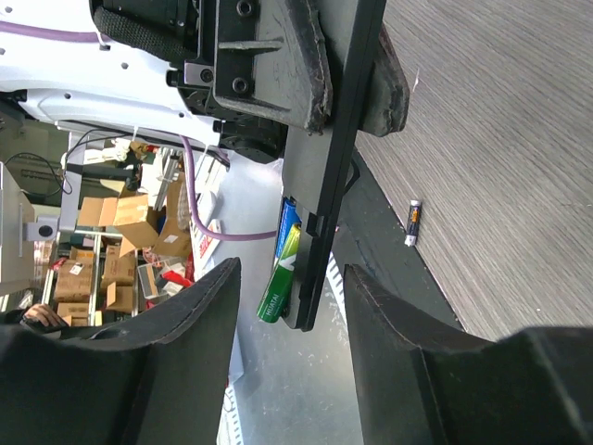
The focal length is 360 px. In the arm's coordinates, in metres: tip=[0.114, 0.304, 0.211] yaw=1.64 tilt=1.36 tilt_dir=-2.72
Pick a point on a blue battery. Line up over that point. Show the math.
Blue battery: at (289, 218)
Going straight down, the gripper lands at: (291, 266)
Error right in the image ≈ 0.010 m
Error up in the image ≈ 0.017 m
Image right, in the arm's axes = (cos(yaw), sin(yaw)) = (cos(1.64), sin(1.64)) = (-0.069, 0.998)
Image up, in the arm's axes = (-sin(yaw), cos(yaw)) = (-0.998, -0.069)
Move = error right · image right + error up · image up = 0.010 · (-0.069, 0.998) + 0.017 · (-0.998, -0.069) = (-0.018, 0.009) m
Target = tip + move = (0.114, 0.304) + (-0.018, 0.009) = (0.096, 0.313) m
Distance to move = √((-0.018)² + 0.009²) = 0.02012 m
Lined up to begin with (within 0.02 m)? 0.02012 ≥ 0.02, so no
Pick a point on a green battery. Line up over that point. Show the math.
Green battery: at (276, 294)
Going straight down, the gripper lands at: (291, 266)
Error right in the image ≈ -0.001 m
Error up in the image ≈ -0.011 m
Image right, in the arm's axes = (cos(yaw), sin(yaw)) = (cos(1.64), sin(1.64)) = (-0.069, 0.998)
Image up, in the arm's axes = (-sin(yaw), cos(yaw)) = (-0.998, -0.069)
Move = error right · image right + error up · image up = -0.001 · (-0.069, 0.998) + (-0.011) · (-0.998, -0.069) = (0.011, 0.000) m
Target = tip + move = (0.114, 0.304) + (0.011, 0.000) = (0.125, 0.304) m
Distance to move = √(0.011² + 0.000²) = 0.011 m
Lined up to begin with (within 0.02 m)? 0.011 < 0.02, so yes
